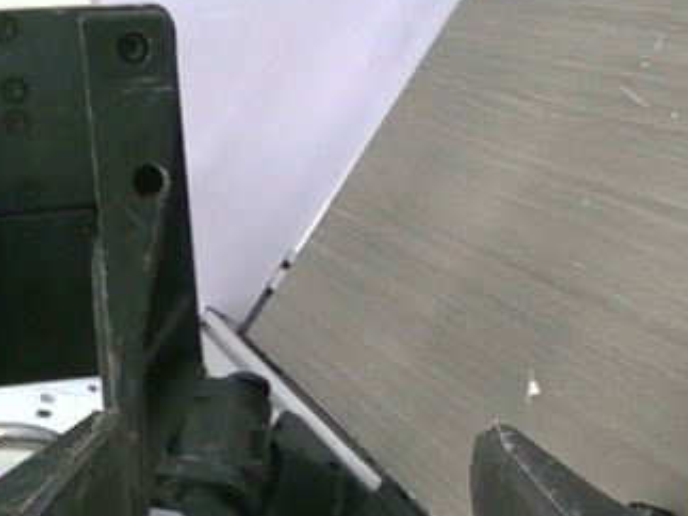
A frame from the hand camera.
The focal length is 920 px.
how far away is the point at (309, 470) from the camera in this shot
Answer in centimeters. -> 59.6
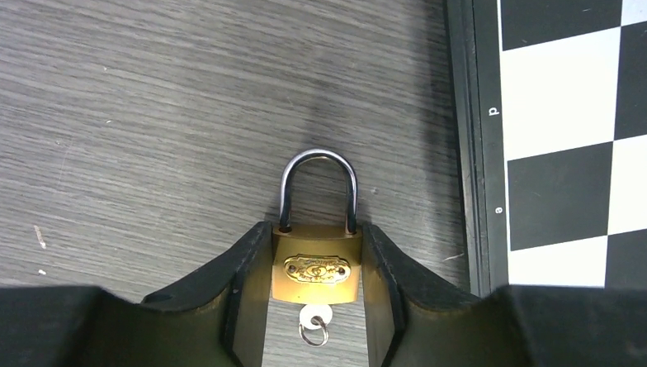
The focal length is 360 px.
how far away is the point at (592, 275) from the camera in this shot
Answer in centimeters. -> 13.5
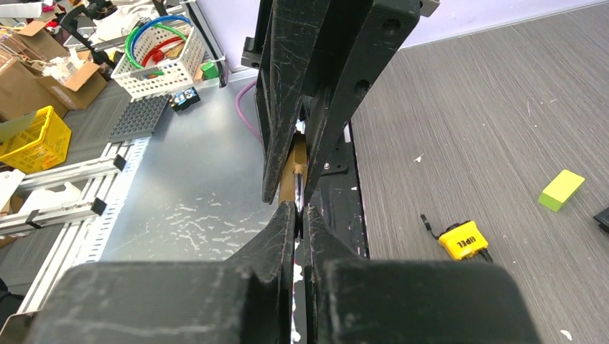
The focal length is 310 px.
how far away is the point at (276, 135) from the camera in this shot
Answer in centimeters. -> 16.2
